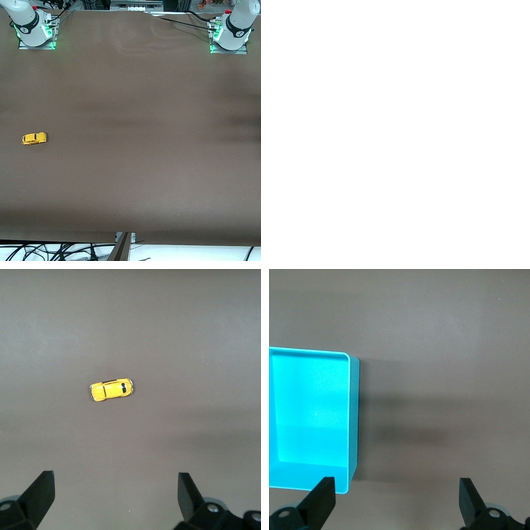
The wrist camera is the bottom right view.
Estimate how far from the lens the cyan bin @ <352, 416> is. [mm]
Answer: 495 mm
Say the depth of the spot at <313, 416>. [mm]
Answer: 568 mm
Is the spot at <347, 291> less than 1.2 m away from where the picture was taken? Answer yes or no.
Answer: yes
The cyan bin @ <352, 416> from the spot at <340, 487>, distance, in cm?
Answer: 17.2 cm
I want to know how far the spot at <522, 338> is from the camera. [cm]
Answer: 48.5 cm
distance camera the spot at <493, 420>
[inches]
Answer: 20.9 in
